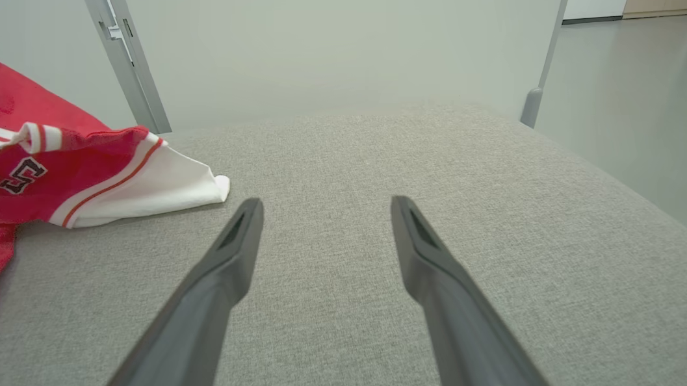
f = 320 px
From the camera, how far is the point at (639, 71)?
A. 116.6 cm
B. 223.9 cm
B
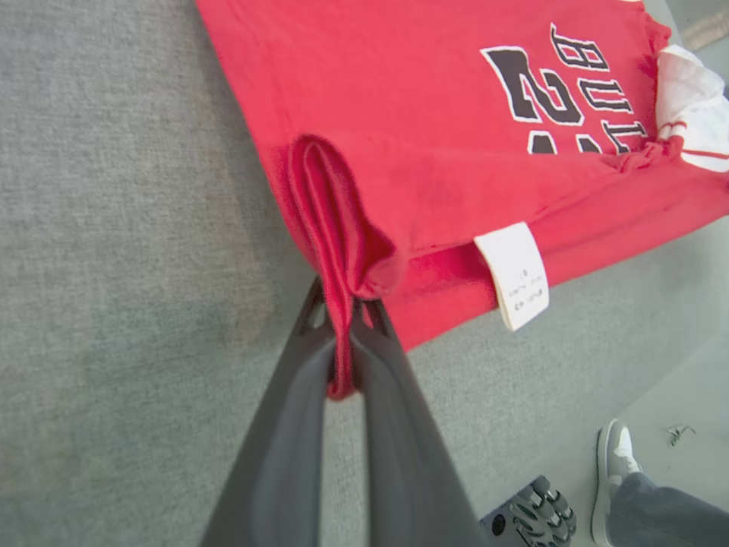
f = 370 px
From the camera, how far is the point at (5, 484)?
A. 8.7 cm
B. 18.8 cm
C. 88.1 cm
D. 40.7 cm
A
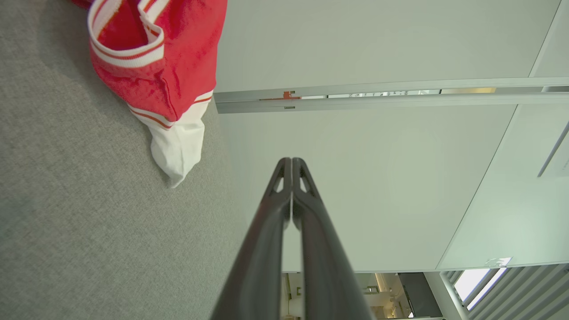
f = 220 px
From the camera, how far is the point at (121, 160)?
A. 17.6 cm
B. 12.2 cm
A
